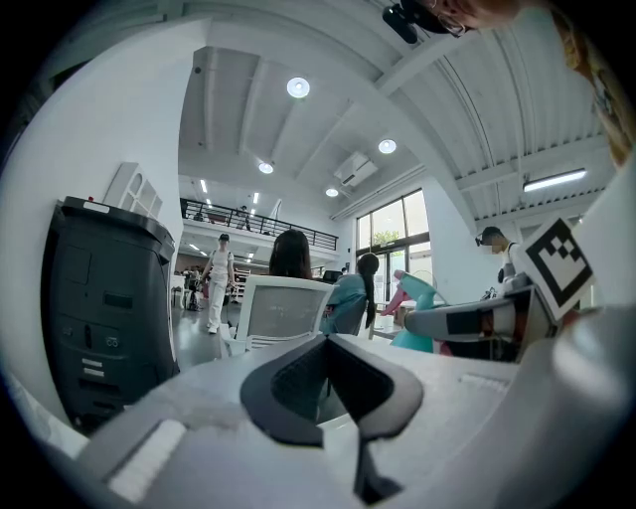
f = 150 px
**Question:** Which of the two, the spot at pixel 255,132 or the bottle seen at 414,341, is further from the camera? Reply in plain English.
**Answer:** The spot at pixel 255,132, it's more distant.

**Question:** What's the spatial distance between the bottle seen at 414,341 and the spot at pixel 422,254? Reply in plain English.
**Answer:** Looks like 4.85m.

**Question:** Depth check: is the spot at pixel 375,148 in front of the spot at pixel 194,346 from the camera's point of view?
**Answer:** No

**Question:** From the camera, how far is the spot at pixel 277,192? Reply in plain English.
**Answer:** About 5.60m.

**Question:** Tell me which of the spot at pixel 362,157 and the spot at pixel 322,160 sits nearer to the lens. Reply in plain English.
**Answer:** The spot at pixel 362,157 is the nearer one.

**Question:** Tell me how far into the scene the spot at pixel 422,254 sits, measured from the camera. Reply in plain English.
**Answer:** Roughly 3.99m from the viewpoint.

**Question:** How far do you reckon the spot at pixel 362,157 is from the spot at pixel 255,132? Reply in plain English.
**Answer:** That's roughly 3.59m.

